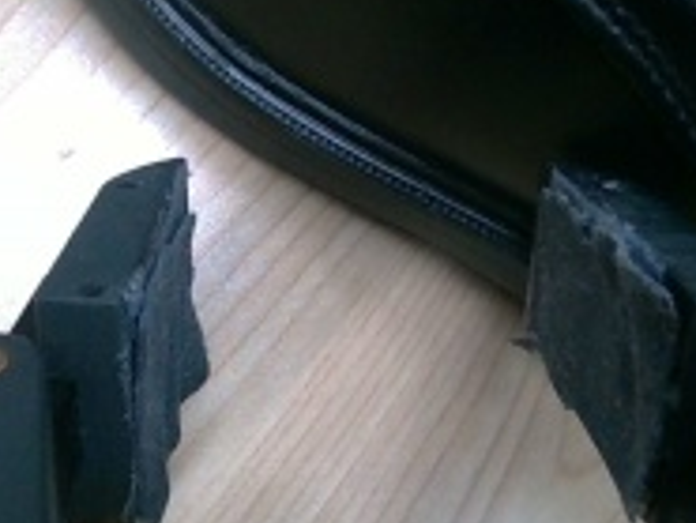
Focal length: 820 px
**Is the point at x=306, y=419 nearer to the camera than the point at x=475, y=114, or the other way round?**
the point at x=475, y=114

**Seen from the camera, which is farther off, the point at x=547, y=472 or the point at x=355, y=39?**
the point at x=547, y=472

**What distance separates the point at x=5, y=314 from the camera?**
11.7cm

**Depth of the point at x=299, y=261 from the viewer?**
13.5cm

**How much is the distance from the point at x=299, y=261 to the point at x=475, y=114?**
4.2cm

